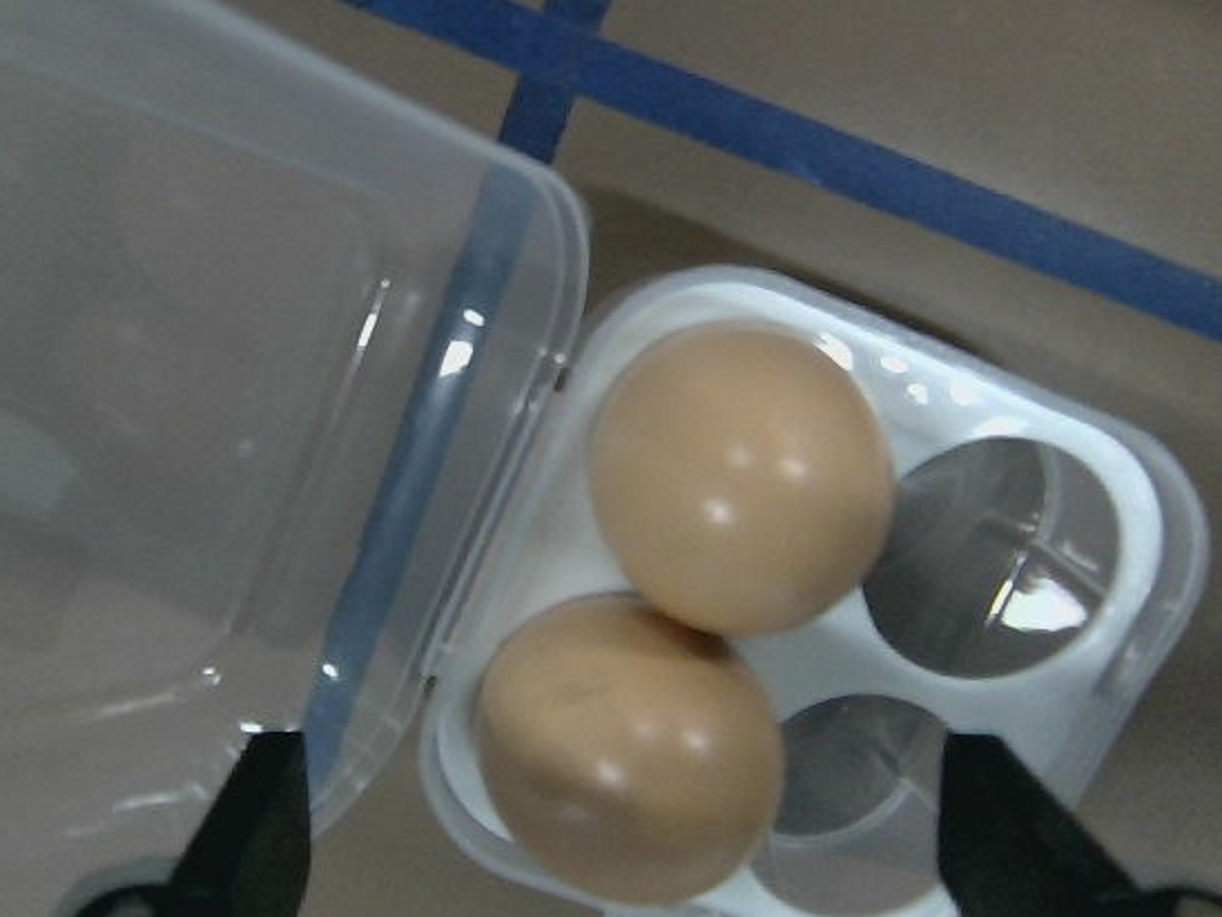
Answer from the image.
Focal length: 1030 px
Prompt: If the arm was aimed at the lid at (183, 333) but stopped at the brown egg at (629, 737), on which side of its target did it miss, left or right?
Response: right

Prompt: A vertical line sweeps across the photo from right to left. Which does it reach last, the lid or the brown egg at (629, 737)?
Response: the lid

